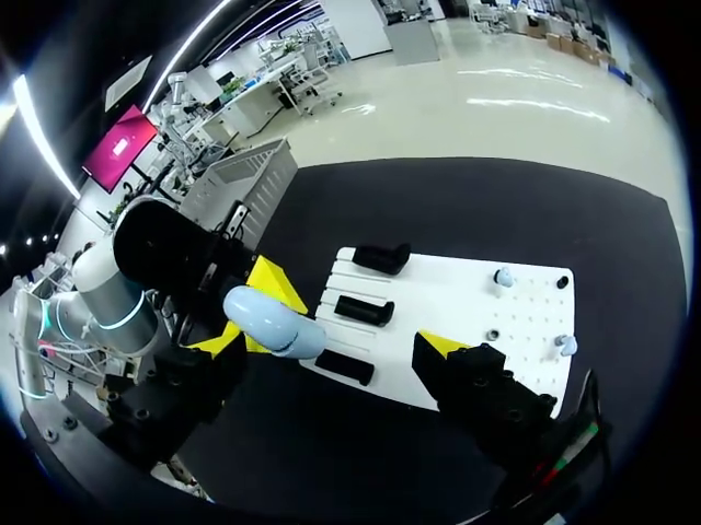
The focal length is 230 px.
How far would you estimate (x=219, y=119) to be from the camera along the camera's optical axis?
3234 millimetres

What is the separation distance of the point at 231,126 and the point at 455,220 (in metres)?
4.179

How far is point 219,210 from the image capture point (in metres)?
0.555

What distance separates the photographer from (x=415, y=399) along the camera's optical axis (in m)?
0.177

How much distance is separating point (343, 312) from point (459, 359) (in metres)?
0.171

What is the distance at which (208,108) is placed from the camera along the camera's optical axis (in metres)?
2.873

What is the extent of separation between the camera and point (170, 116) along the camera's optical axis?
1.667 meters

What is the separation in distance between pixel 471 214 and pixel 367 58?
520.5 cm

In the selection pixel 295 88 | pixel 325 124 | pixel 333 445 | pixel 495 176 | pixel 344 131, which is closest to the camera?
pixel 333 445

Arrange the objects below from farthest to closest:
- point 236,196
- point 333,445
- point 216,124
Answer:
point 216,124
point 236,196
point 333,445

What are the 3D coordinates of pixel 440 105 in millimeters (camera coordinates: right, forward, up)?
(959, 1662, 1391)

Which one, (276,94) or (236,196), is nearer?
(236,196)

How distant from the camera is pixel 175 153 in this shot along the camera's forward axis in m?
2.128

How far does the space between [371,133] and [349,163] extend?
1720mm

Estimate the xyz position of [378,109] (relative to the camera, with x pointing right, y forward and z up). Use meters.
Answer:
(0.424, 2.032, 1.505)

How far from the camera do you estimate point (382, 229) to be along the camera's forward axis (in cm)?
29.6

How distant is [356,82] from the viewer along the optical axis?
280.4 cm

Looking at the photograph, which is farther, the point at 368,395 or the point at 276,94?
the point at 276,94

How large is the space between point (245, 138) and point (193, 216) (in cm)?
372.7

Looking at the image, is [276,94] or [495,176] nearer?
[495,176]

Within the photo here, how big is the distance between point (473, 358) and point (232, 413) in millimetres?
325

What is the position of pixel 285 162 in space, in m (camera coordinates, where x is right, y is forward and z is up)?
(-0.104, 0.431, 0.186)

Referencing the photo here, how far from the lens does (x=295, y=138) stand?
8.099 feet
